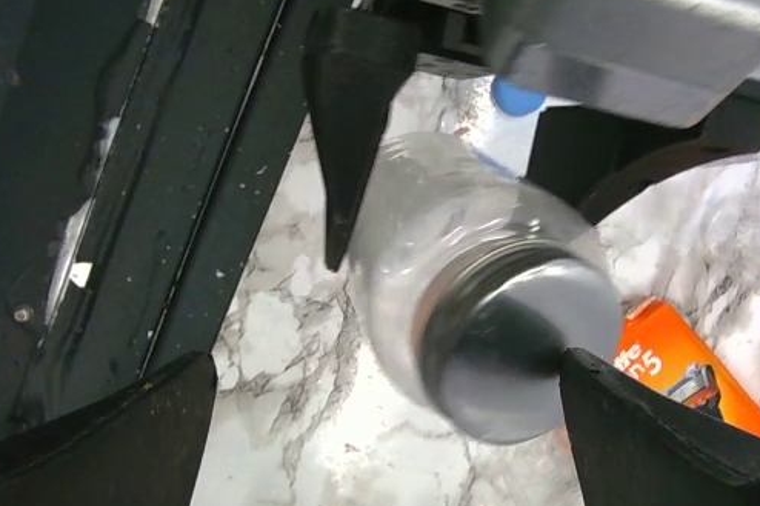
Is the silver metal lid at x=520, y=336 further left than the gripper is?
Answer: Nope.
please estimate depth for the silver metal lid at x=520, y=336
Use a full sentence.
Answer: From the viewpoint of this photo, the silver metal lid at x=520, y=336 is 144 millimeters away.
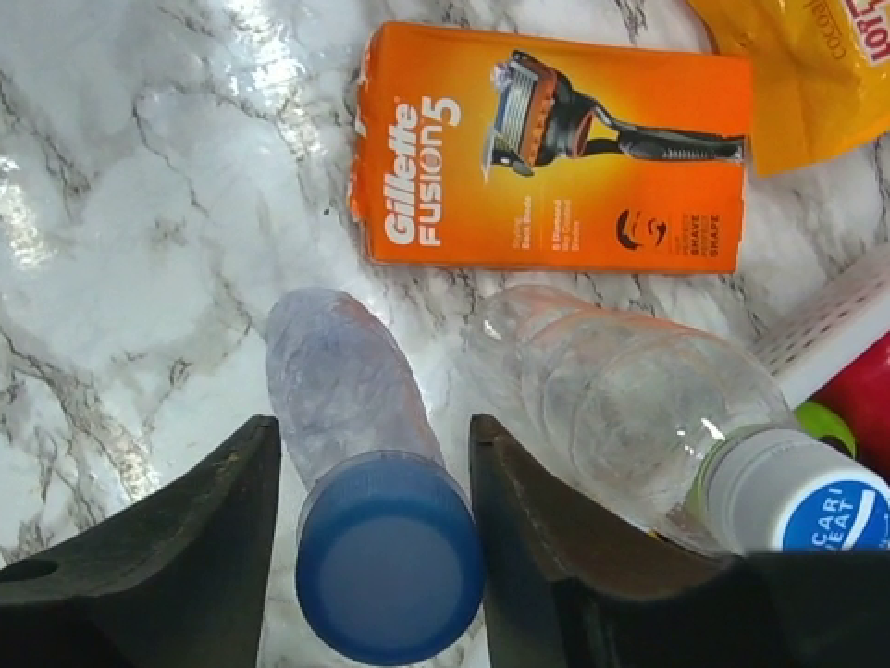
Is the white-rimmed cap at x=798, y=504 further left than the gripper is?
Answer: Nope.
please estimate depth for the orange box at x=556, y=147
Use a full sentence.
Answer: From the viewpoint of this photo, the orange box at x=556, y=147 is 321 millimeters away.
